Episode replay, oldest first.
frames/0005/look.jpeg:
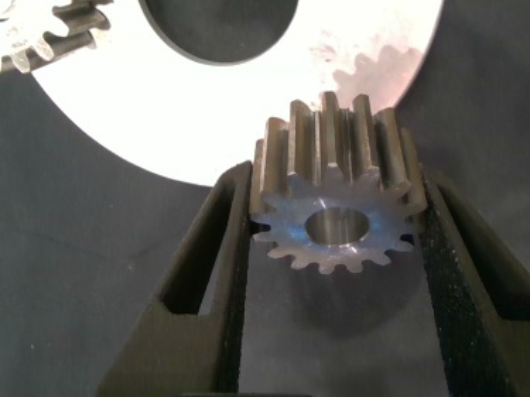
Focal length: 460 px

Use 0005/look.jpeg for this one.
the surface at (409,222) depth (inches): 4.2
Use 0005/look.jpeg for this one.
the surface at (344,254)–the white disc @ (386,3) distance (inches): 3.2
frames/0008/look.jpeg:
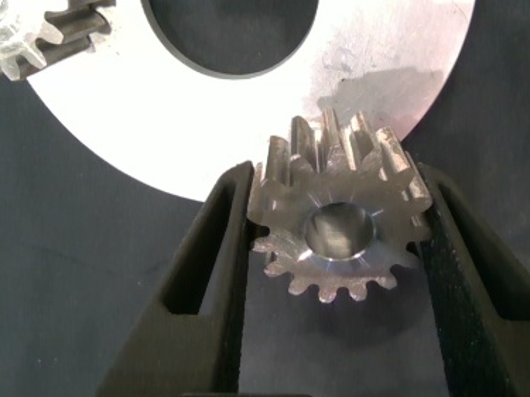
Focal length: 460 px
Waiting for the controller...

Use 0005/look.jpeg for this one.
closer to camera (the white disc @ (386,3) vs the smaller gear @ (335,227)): smaller gear
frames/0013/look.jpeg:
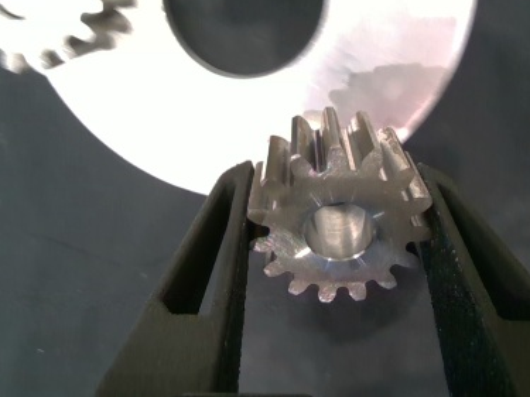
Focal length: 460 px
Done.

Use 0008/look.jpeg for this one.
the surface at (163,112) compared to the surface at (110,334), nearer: surface at (163,112)
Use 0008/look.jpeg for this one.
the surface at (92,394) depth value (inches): 8.7
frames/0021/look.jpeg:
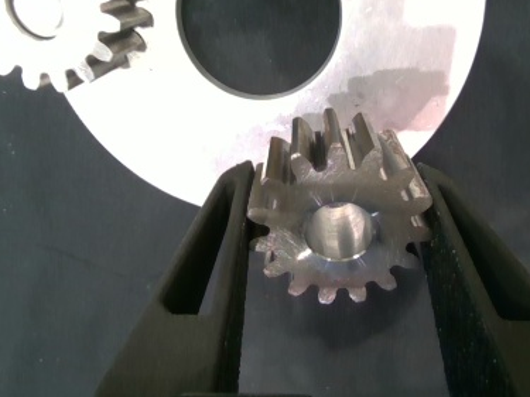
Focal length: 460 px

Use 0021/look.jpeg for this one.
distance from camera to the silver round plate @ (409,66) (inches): 5.7
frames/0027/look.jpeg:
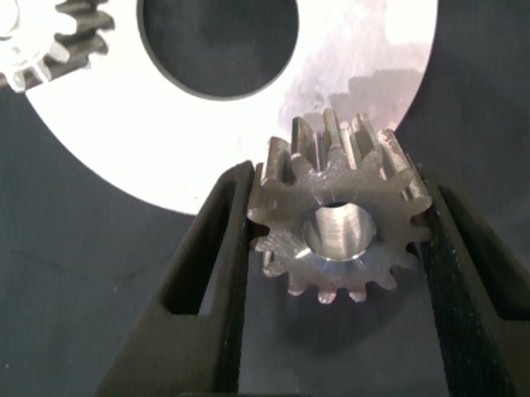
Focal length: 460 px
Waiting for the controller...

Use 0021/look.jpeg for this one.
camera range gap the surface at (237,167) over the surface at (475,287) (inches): 1.4
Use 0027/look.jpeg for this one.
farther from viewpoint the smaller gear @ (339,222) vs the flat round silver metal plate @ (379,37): flat round silver metal plate
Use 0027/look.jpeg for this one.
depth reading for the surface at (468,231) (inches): 3.7
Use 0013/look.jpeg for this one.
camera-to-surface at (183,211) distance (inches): 7.1
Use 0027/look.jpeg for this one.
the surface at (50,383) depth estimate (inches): 8.6
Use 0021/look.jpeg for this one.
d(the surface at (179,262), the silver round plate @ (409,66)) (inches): 4.0
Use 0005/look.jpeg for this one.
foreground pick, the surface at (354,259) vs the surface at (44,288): surface at (354,259)
